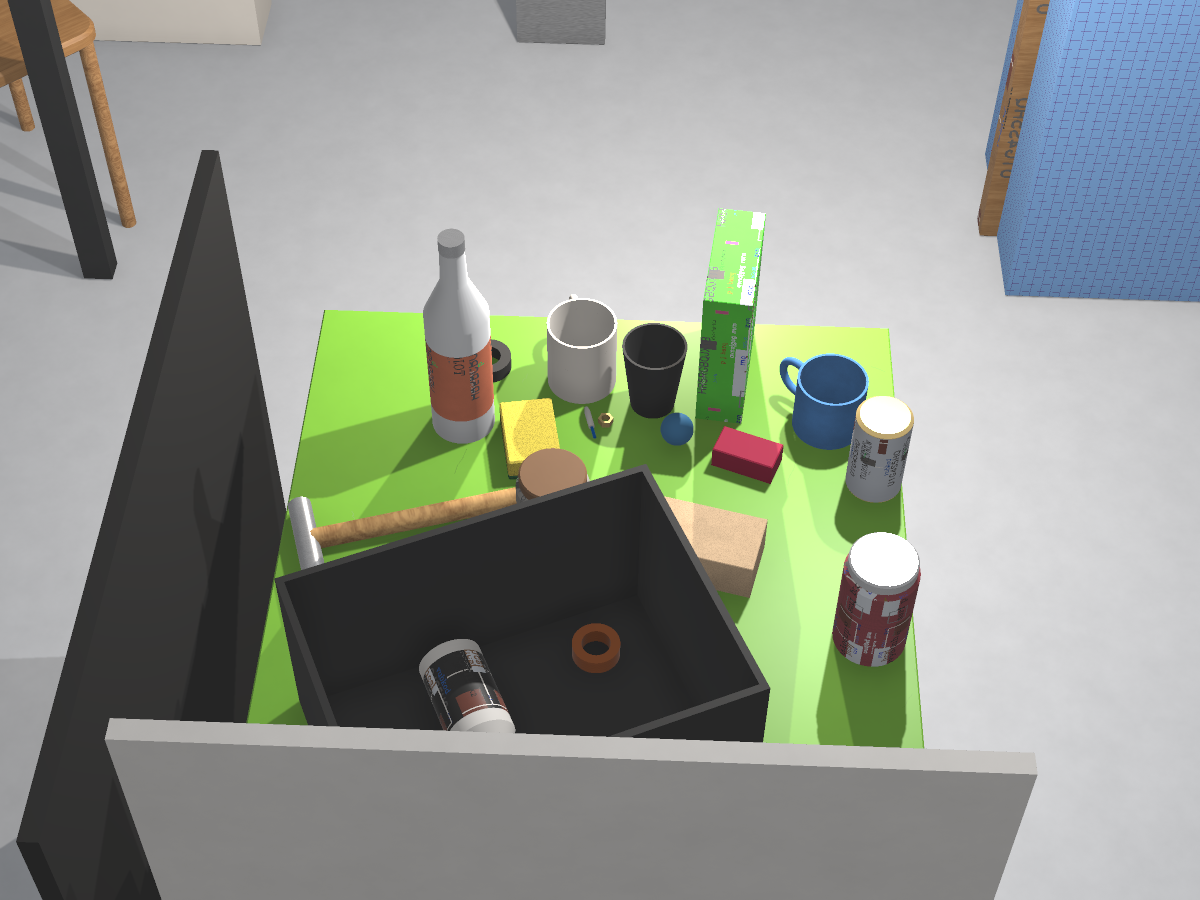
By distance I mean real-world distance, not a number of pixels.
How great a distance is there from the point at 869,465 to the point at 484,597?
48.0cm

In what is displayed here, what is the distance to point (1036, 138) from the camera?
10.895 feet

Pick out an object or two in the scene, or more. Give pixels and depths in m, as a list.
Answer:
- mug [825,398]: 2.328 m
- box [729,315]: 2.168 m

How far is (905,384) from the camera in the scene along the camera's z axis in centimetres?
341.2

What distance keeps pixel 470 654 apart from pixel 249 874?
0.400 metres

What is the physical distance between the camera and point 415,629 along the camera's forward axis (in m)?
2.015

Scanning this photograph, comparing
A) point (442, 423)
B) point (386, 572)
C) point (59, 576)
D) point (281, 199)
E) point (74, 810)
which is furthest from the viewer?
point (281, 199)

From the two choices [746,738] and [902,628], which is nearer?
[746,738]

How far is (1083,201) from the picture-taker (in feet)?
11.073

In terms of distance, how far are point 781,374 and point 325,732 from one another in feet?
3.148

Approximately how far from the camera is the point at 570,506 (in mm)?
1964

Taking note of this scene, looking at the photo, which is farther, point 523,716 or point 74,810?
point 523,716

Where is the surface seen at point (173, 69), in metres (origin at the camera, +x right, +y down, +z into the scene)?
(-0.897, -0.800, 3.984)

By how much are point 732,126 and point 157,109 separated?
3.880 feet

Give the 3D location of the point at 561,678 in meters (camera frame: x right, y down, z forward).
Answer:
(-0.042, 0.248, 2.059)

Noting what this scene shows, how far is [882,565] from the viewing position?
1.983 metres

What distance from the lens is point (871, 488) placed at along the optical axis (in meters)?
2.203

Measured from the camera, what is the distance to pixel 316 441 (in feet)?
7.486
